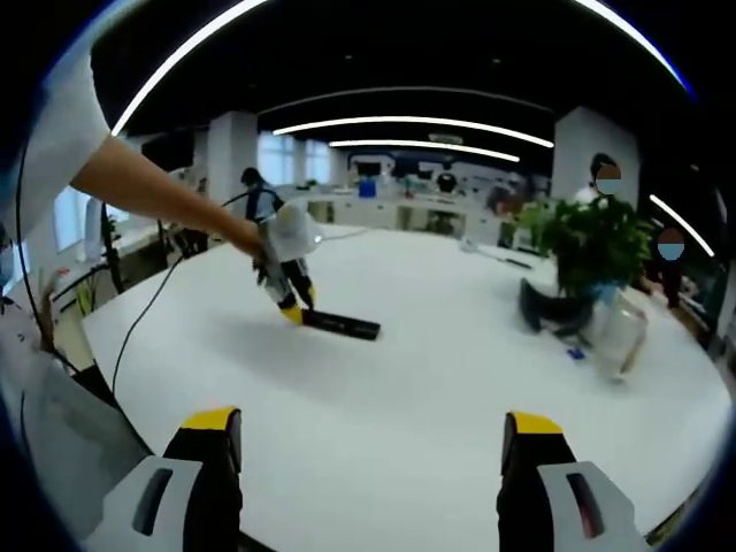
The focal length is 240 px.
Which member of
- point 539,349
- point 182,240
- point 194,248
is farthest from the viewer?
point 194,248

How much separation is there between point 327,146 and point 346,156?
19.41 inches

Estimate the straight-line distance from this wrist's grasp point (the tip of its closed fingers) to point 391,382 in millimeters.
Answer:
180

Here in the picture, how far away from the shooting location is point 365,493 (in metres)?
0.17

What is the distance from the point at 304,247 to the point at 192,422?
0.841 ft

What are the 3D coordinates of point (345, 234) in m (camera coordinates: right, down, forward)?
(-0.108, -0.275, 1.038)

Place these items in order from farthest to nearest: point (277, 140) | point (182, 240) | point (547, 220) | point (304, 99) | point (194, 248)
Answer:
point (277, 140), point (304, 99), point (194, 248), point (182, 240), point (547, 220)

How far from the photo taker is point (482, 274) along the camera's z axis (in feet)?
2.18

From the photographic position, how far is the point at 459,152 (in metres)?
3.68

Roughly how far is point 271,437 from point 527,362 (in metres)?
0.38

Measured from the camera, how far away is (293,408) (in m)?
0.25

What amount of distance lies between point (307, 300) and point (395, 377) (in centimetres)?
20.3

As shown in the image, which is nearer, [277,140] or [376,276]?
[376,276]

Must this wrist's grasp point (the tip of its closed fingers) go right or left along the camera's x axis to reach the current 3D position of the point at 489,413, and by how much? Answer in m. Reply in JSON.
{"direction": "right", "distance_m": 0.133}

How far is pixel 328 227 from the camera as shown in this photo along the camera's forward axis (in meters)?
1.16

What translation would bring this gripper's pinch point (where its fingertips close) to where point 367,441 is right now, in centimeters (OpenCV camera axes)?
(-1.4, 9.3, 9.2)

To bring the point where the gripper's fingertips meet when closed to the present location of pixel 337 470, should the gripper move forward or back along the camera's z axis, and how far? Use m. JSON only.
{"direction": "forward", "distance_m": 0.058}

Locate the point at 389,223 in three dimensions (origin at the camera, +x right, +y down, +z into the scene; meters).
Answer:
(0.212, -0.819, 2.638)

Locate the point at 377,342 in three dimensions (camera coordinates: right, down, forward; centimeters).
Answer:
(1.2, 7.0, 37.3)

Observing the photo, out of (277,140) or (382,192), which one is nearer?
(382,192)

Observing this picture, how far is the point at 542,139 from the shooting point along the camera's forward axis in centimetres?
270.7

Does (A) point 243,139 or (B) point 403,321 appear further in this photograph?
(A) point 243,139

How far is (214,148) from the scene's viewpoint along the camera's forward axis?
2907mm

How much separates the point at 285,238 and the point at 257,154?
4.55 m

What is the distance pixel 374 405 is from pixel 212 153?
179.69 inches

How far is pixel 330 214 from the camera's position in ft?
9.77

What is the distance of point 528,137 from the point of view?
2828 mm
